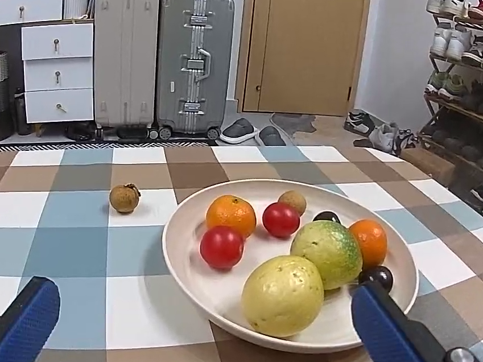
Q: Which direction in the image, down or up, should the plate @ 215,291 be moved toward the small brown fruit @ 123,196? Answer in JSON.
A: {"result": "up"}
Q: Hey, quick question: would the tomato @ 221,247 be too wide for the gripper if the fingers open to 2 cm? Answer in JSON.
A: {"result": true}
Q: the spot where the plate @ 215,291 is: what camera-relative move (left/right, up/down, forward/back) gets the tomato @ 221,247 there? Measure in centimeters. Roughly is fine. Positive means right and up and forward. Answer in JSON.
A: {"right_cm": 0, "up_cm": -3, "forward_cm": -1}
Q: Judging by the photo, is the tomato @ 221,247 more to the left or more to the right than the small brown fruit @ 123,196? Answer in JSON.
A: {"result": "right"}
